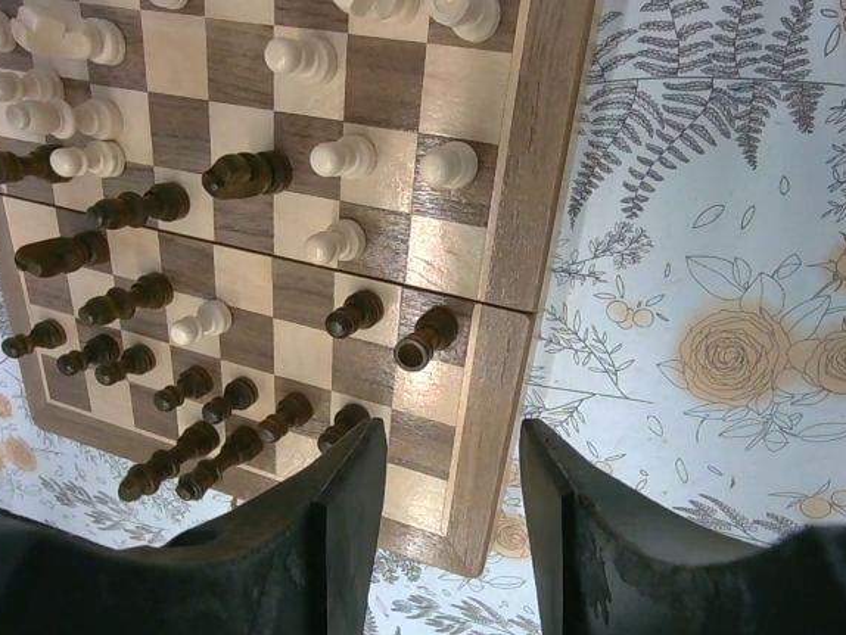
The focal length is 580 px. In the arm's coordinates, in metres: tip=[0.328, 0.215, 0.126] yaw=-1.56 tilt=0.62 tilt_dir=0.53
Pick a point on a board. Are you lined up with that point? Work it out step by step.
Board: pixel (199, 96)
Where the gripper would land if it went straight down: (526, 337)
Offset right in the image ≈ -0.136 m
Offset up in the image ≈ 0.092 m
Image right, in the arm's axes = (cos(yaw), sin(yaw)) = (cos(-1.56), sin(-1.56)) = (0.011, -1.000)
Image up, in the arm's axes = (-sin(yaw), cos(yaw)) = (1.000, 0.011)
Move = offset right × image right + offset up × image up = -0.136 × (0.011, -1.000) + 0.092 × (1.000, 0.011) = (0.091, 0.137) m
New position = tip + move = (0.328, 0.215) + (0.091, 0.137) = (0.419, 0.352) m
Distance to move = √(0.091² + 0.137²) = 0.164 m
Lined up (within 0.02 m)? 0.164 ≥ 0.02, so no
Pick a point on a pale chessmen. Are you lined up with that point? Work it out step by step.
Pale chessmen: pixel (342, 242)
Where the gripper would land if it went straight down: (526, 337)
Offset right in the image ≈ -0.069 m
Offset up in the image ≈ 0.037 m
Image right, in the arm's axes = (cos(yaw), sin(yaw)) = (cos(-1.56), sin(-1.56)) = (0.011, -1.000)
Image up, in the arm's axes = (-sin(yaw), cos(yaw)) = (1.000, 0.011)
Move = offset right × image right + offset up × image up = -0.069 × (0.011, -1.000) + 0.037 × (1.000, 0.011) = (0.036, 0.069) m
New position = tip + move = (0.328, 0.215) + (0.036, 0.069) = (0.364, 0.284) m
Distance to move = √(0.036² + 0.069²) = 0.078 m
Lined up (within 0.02 m)? 0.078 ≥ 0.02, so no
